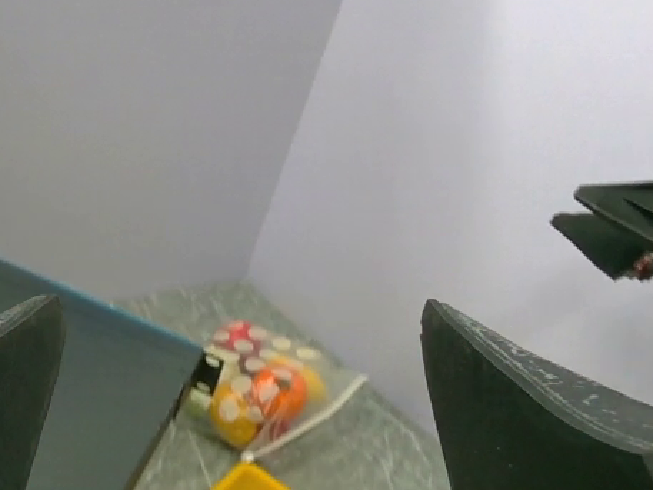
Seen from the camera, the spot at (592, 256) lies at a depth of 630mm.
In camera coordinates, the spot at (417, 233) has a depth of 1076mm.
The direct distance between the spot at (272, 376) and the spot at (592, 256) works out to 440mm.
The range from the camera to the spot at (453, 297) is 1045mm.
Between the spot at (450, 367) and the spot at (323, 449), the one that comes first in depth is the spot at (450, 367).
By my estimate, the spot at (272, 376) is 857mm from the camera.
Measured point to point, the spot at (453, 297) and the spot at (323, 449) are 325mm apart.
